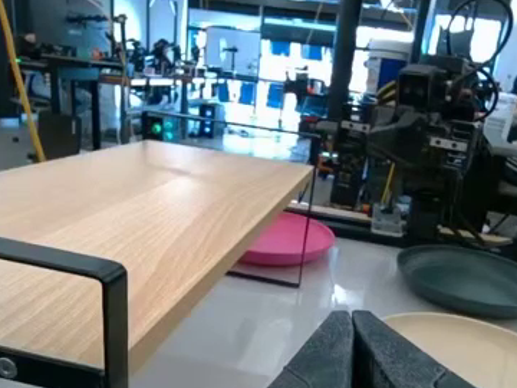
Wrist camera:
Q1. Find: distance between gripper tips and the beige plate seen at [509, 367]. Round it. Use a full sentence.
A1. Measured at the fingertips, my distance to the beige plate seen at [509, 367] is 37 cm.

